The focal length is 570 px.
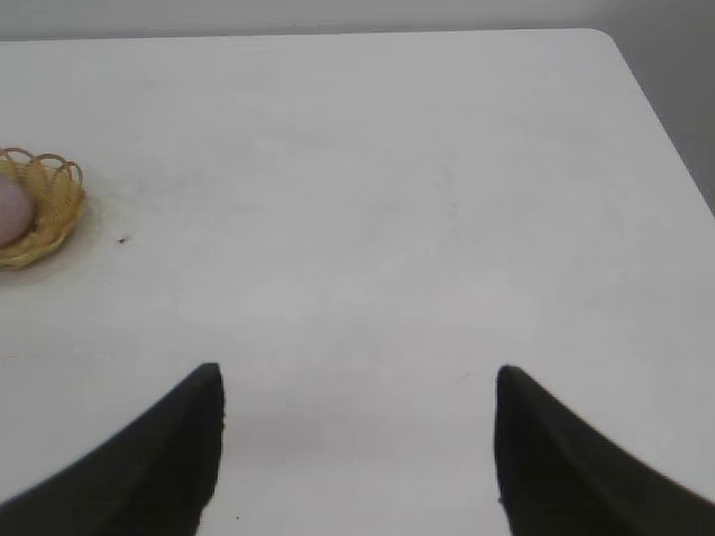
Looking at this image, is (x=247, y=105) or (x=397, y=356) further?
(x=247, y=105)

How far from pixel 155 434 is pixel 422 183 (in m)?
0.398

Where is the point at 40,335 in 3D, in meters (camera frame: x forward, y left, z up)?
(0.381, 0.206, -0.044)

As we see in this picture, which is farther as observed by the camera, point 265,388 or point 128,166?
point 128,166

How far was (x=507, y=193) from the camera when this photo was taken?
461mm

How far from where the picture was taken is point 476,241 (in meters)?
0.430

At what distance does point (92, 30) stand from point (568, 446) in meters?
0.706

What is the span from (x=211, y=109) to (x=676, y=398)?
17.22 inches

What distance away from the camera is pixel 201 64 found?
0.578m

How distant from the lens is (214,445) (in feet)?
0.380

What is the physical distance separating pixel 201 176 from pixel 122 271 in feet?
0.351

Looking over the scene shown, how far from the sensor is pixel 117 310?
395 millimetres

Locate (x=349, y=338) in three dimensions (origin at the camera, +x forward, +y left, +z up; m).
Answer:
(0.376, 0.005, -0.046)

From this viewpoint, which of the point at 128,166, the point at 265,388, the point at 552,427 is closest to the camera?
the point at 552,427

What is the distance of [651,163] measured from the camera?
48.4 centimetres

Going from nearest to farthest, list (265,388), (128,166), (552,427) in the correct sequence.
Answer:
1. (552,427)
2. (265,388)
3. (128,166)

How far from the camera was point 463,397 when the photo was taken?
0.345 metres

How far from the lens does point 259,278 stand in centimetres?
41.1

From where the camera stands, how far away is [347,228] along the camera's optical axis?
1.443 ft

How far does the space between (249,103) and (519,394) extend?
0.485 m

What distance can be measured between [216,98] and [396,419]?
360 millimetres

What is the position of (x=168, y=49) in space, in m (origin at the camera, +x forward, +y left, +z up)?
(0.598, 0.195, 0.226)

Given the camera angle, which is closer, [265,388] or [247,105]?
[265,388]
